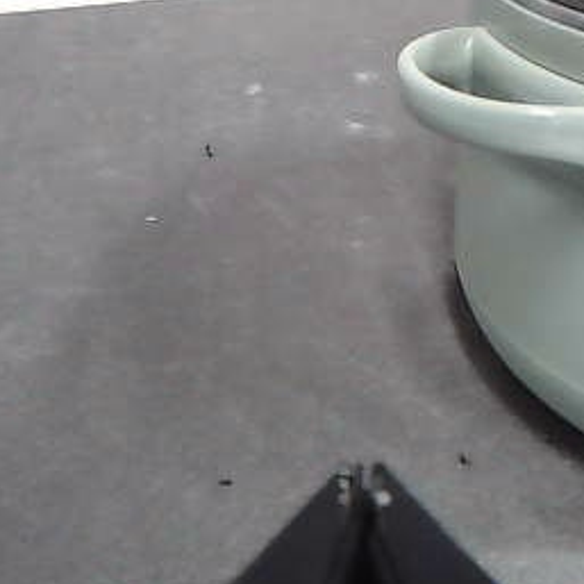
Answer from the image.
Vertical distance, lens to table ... 8.3 in
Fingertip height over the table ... 4.7 in
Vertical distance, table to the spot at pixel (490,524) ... 0.0 in
